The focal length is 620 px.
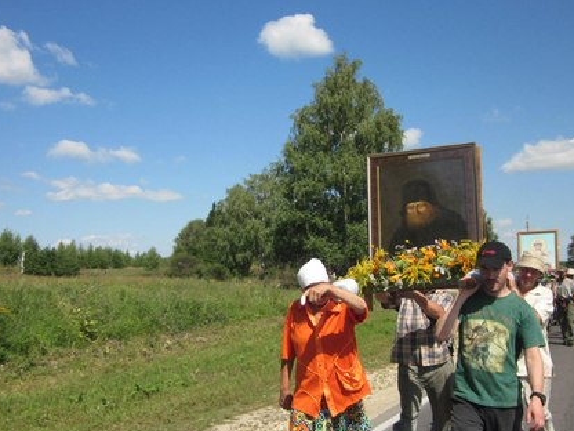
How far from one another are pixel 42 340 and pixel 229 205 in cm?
5943

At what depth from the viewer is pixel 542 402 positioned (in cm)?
388

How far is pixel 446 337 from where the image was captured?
4068 mm

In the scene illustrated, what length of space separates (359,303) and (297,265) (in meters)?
45.4

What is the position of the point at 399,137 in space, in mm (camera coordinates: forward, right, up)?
(43678, 7907, 5461)

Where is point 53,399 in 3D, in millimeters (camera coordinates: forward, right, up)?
(9143, -3475, -2738)

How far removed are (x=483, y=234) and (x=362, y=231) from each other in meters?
36.3

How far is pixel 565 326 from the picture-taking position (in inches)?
626

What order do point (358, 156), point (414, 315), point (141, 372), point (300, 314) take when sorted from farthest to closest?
point (358, 156)
point (141, 372)
point (414, 315)
point (300, 314)

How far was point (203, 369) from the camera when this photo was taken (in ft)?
38.1

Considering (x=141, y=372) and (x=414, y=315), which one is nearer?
(x=414, y=315)

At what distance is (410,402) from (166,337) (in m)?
11.6

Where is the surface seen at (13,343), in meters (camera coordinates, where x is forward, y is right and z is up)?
(12.68, -5.61, -2.62)

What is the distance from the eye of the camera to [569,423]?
24.1ft

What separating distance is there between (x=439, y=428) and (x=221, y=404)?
376 cm

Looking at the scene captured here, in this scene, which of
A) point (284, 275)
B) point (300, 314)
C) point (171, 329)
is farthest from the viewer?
point (284, 275)

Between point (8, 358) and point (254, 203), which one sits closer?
point (8, 358)

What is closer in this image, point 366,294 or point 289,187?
point 366,294

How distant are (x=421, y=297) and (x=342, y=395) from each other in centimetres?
93

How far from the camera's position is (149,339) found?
1566 cm

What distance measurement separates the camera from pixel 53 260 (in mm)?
72775

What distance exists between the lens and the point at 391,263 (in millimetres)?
4610

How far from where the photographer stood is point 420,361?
546 centimetres
